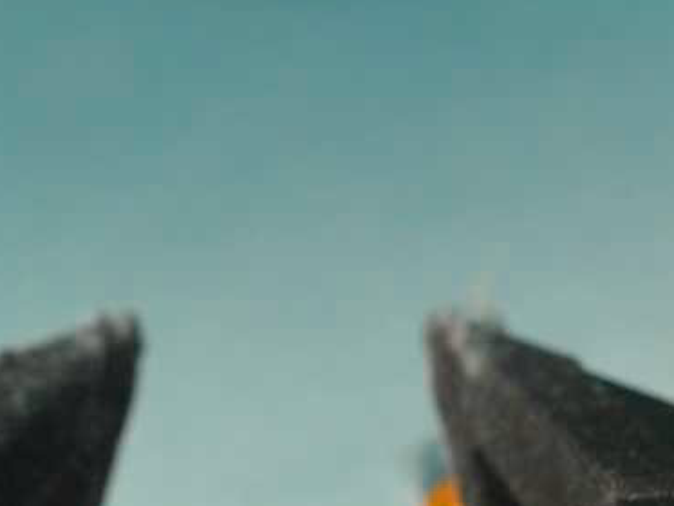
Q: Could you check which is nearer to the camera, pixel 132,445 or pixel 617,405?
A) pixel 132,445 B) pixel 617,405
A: B
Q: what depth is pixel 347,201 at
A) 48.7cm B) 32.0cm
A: B
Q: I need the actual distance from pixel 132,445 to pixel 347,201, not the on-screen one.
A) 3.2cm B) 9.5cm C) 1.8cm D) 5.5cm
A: B
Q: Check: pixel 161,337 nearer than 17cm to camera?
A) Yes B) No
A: B
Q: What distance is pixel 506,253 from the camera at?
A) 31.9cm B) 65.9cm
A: A
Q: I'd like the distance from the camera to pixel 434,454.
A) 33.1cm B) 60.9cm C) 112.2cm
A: A
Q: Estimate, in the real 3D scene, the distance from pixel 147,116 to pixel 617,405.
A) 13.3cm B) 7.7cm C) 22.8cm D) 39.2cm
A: C
